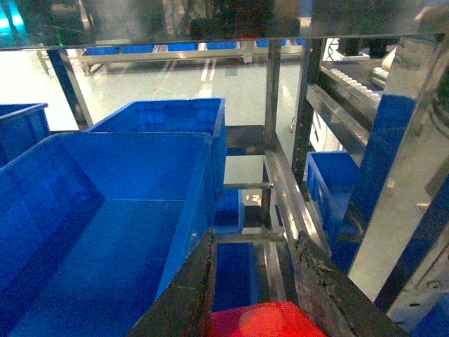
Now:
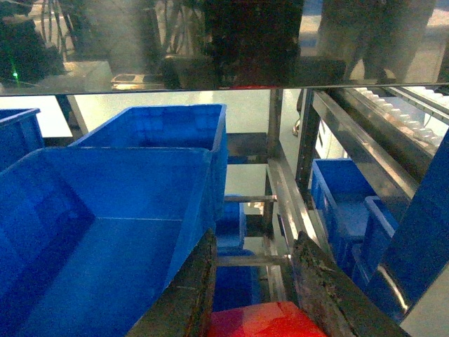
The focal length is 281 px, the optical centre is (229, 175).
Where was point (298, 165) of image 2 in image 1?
[294, 156]
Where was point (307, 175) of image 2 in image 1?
[302, 167]
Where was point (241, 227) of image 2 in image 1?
[240, 213]
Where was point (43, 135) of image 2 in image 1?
[50, 129]
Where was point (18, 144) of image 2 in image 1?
[28, 137]
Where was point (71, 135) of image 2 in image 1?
[77, 128]
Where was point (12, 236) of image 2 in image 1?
[31, 211]
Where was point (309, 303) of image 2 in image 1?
on the gripper
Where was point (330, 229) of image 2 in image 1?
[325, 217]
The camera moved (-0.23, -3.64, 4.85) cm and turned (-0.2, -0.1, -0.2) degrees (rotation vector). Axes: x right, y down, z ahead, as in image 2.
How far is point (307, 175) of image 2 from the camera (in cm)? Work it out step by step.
In image 1: (302, 167)
Lens distortion: small
Without the rotation = (302, 167) rotated by (0.2, 0.1, 0.2) degrees = (303, 166)
Shift in y = 166 - 175 = -9 px, too small to triangulate
Depth by eye ~ 97.0 cm
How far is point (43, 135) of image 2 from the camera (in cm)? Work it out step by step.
In image 1: (50, 129)
Lens distortion: small
Without the rotation = (50, 129) rotated by (0.2, 0.1, 0.2) degrees = (51, 127)
Shift in x = 51 - 43 = 8 px, too small to triangulate
Depth by eye ~ 97.9 cm
